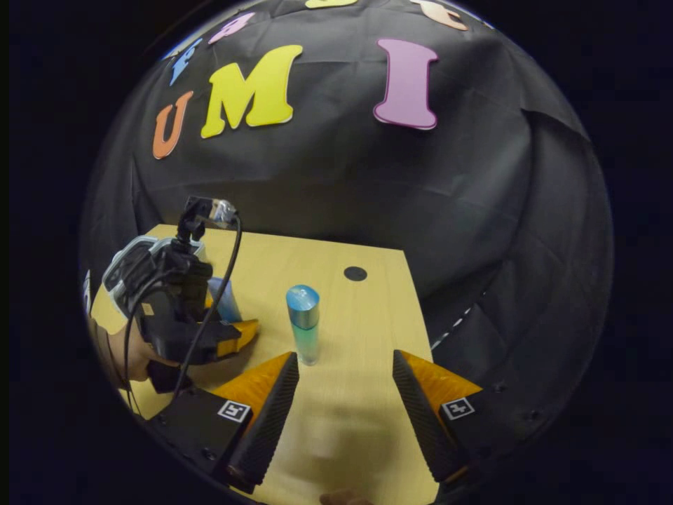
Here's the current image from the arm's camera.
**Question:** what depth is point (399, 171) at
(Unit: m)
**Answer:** 0.607 m or so.

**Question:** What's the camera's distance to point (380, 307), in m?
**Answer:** Depth: 0.478 m.

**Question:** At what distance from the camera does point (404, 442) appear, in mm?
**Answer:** I'd say 206 mm.

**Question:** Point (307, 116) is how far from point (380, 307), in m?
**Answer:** Close to 0.600 m.

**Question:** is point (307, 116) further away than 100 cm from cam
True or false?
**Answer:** false

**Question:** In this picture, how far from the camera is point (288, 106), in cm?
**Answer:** 51.8 cm.

